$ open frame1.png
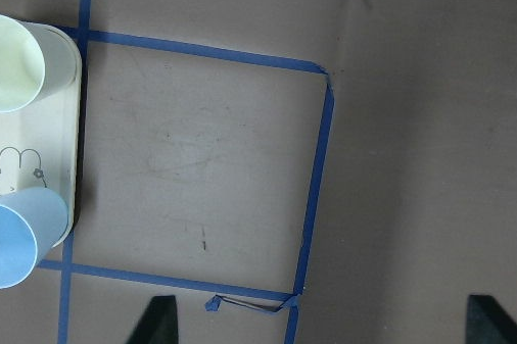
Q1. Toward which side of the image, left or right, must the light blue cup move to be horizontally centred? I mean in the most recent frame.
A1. right

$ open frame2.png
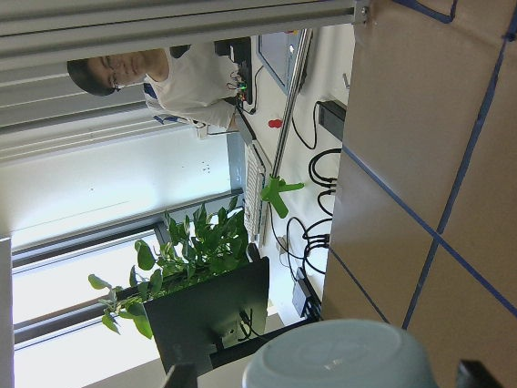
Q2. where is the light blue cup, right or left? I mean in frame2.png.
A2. right

